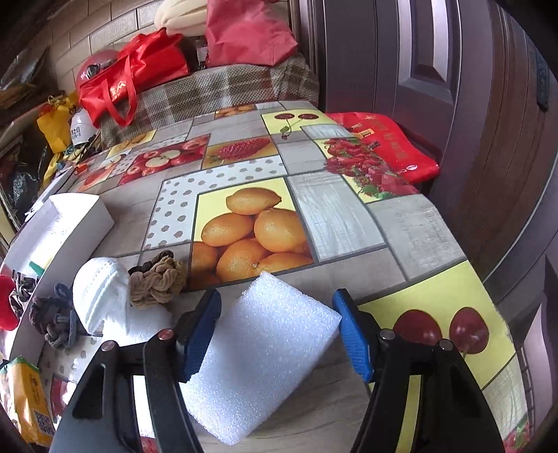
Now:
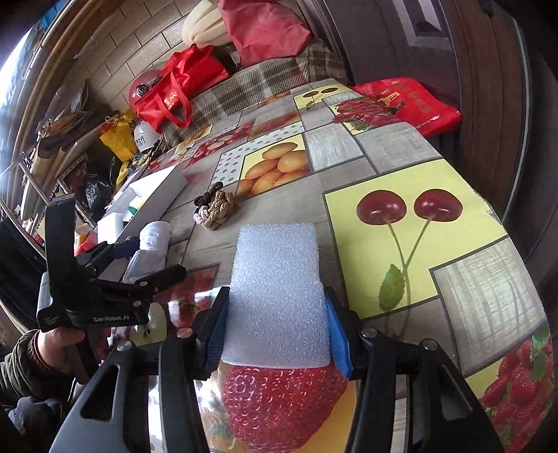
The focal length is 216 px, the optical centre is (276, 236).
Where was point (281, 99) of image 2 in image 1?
[245, 115]
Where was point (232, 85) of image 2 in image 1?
[189, 85]
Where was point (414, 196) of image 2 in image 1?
[448, 317]
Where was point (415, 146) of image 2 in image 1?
[441, 238]
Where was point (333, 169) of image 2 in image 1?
[349, 262]
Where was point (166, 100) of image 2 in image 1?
[112, 89]
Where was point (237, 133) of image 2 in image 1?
[187, 151]
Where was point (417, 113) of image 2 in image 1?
[392, 158]
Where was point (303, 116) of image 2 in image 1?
[281, 148]
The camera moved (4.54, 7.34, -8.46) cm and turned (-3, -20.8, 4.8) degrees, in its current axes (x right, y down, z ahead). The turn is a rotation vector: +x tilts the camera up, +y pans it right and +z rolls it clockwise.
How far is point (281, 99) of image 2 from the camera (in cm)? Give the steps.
In image 1: (245, 115)
Lens distortion: too large to triangulate
Estimated depth: about 48.0 cm
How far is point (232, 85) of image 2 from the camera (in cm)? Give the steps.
In image 1: (189, 85)
Lens distortion: too large to triangulate
Estimated depth: about 60.7 cm
